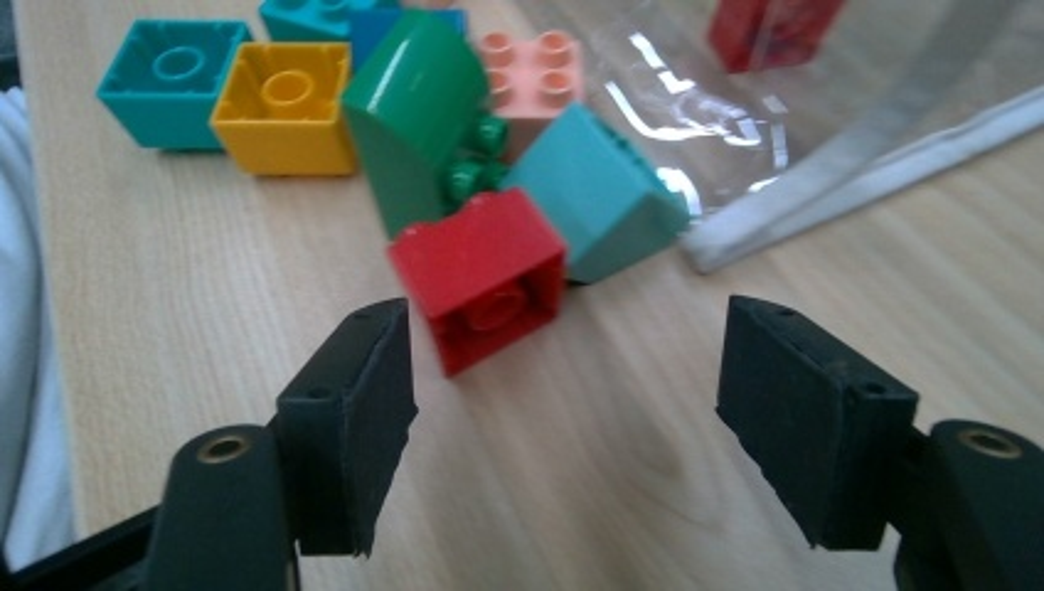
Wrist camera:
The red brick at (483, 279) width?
32 millimeters
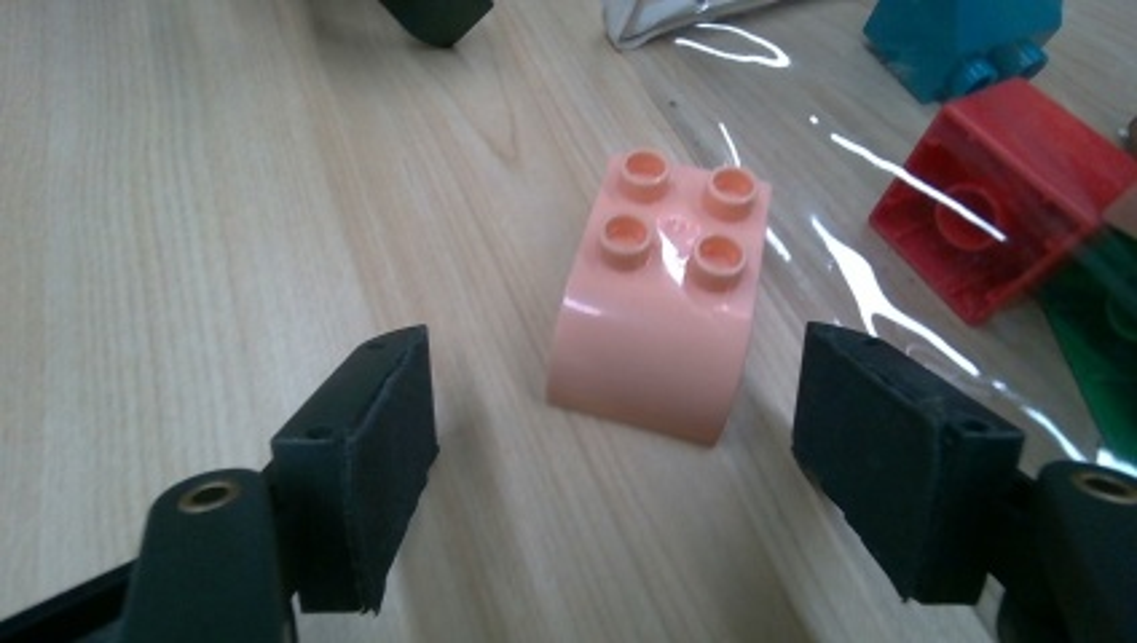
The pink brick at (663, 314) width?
31 millimeters
